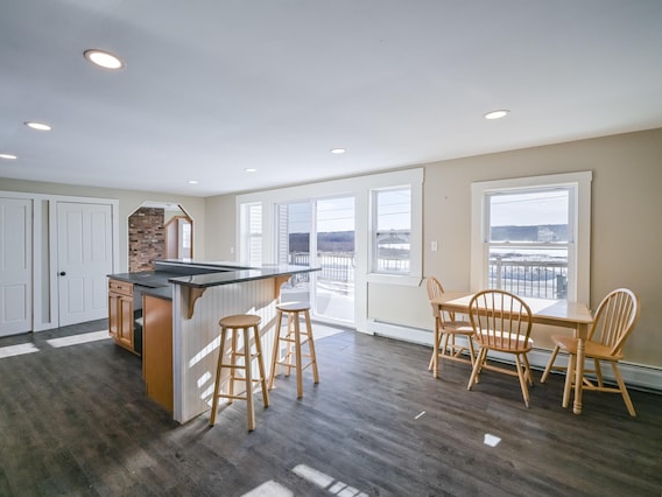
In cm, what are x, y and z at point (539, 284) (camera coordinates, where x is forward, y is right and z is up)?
(359, 218, -37)

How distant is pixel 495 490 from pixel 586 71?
2381 millimetres

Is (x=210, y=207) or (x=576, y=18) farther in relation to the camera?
(x=210, y=207)

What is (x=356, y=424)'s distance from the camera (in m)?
2.42

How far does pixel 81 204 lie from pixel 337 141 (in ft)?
15.2

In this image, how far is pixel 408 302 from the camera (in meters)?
4.36

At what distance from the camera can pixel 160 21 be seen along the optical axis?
54.6 inches

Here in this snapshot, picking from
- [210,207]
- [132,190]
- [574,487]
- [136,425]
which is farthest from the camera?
[210,207]

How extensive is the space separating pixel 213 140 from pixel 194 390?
220cm

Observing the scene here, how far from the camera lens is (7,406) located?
2.56 metres

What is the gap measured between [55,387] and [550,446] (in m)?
4.02

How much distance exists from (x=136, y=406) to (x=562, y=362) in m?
3.92

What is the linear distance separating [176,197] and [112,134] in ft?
13.0

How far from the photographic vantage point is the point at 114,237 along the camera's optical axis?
557 cm

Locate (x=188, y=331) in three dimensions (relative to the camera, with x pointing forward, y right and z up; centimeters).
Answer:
(241, -107, -62)

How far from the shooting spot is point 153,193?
6189mm

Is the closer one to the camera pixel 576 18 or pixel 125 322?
pixel 576 18

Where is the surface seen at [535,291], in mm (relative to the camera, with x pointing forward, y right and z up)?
(3609, 2159, -450)

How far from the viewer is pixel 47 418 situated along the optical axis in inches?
94.7

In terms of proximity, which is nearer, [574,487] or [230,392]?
[574,487]

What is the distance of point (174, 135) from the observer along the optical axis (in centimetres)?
291

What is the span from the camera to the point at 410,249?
4.33 metres

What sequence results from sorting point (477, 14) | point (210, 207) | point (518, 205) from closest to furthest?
point (477, 14) → point (518, 205) → point (210, 207)
